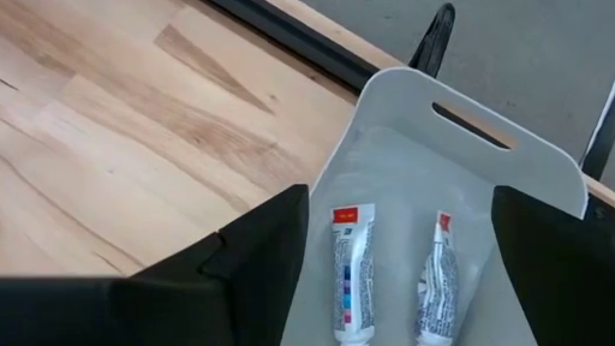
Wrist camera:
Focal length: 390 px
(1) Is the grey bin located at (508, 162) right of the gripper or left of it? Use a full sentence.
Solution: To line up with the grey bin located at (508, 162), the gripper must shift right.
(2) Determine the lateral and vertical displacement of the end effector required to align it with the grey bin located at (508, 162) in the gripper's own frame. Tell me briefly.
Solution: Shift 0.083 m right and 0.050 m down.
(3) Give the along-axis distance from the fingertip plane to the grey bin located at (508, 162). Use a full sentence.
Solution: In the gripper's forward direction, the gap from the tips to the grey bin located at (508, 162) measures 0.134 m.
